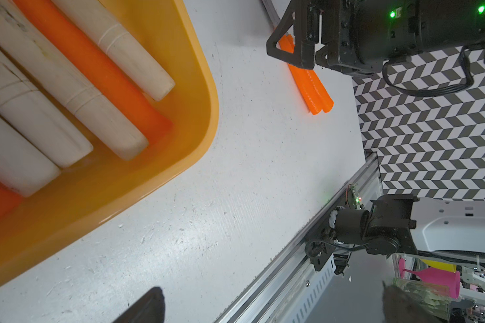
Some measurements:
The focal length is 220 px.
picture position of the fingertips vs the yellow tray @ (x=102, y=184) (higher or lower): lower
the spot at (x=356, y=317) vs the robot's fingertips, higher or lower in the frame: lower
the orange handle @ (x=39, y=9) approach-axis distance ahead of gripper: 10.3 cm
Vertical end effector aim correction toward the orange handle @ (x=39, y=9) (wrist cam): up
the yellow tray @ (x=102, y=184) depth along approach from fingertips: 7.5 cm
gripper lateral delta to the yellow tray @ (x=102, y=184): left by 11.2 cm
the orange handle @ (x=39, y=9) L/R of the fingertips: left
